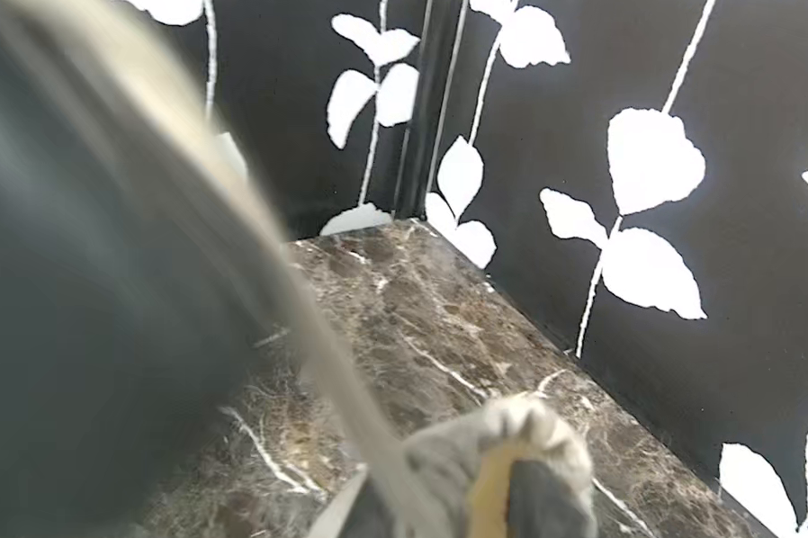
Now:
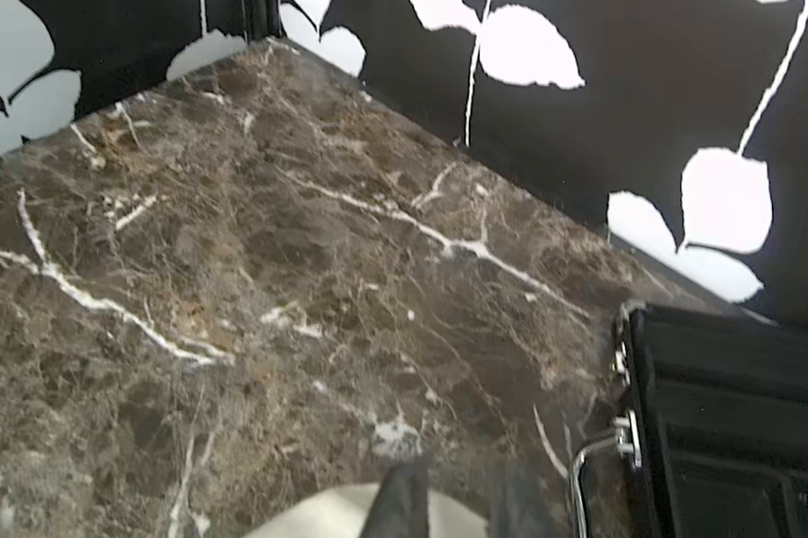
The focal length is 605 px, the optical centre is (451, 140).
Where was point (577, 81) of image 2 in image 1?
[699, 313]
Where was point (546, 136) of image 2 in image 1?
[661, 363]
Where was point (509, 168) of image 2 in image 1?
[618, 389]
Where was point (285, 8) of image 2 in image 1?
[431, 196]
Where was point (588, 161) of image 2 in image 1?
[702, 400]
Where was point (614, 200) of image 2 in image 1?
[728, 450]
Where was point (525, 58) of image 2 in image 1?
[648, 281]
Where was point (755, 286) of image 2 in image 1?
out of view
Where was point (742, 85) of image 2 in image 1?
out of view
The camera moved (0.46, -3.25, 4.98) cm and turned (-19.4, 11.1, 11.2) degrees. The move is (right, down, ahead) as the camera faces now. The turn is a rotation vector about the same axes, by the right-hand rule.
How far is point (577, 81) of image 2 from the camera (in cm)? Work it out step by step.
Match in image 1: (699, 313)
Lens distortion: small, but non-square pixels can throw off triangulation
Depth by eye ≈ 52.8 cm
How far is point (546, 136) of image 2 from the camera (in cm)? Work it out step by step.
Match in image 1: (661, 363)
Lens distortion: small, but non-square pixels can throw off triangulation
Depth by eye ≈ 57.2 cm
